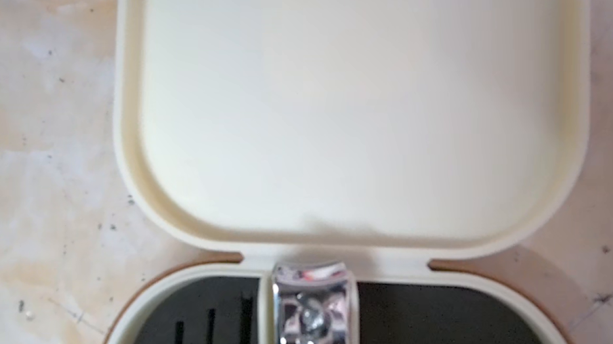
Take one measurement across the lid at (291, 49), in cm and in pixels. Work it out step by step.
Real span ≈ 11.9 cm
Edge pixels: (117, 49), (588, 49)
Span in the image = 588 - 117 = 471 px
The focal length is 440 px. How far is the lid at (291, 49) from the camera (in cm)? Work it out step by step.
Depth = focal length · real span / span in the image = 440 · 11.9 / 471 = 11.1 cm
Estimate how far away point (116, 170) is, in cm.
12.1
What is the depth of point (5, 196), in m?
0.124
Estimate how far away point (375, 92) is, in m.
0.107
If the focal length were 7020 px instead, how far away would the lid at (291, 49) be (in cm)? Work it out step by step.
Depth = focal length · real span / span in the image = 7020 · 11.9 / 471 = 177.4 cm
